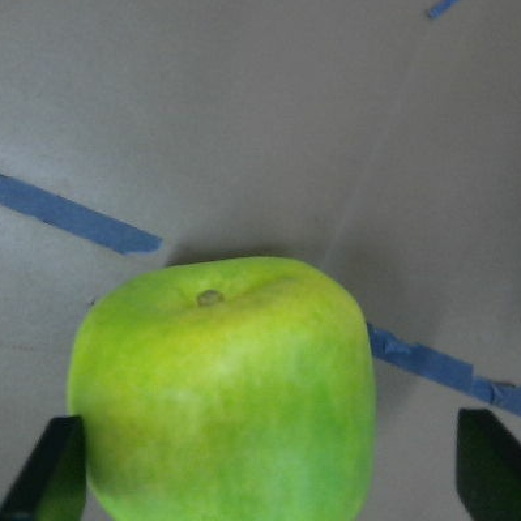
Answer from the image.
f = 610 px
Operator: How far is the green apple from where the picture was taken (centimeters)? Digits only.
Robot: 13.5
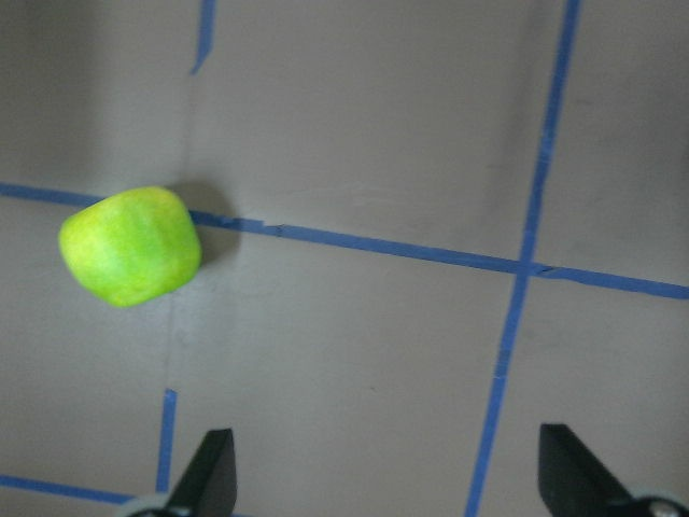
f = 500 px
Operator: How far is the green apple from where the picture was taken (centimeters)? Digits only.
Robot: 30.3
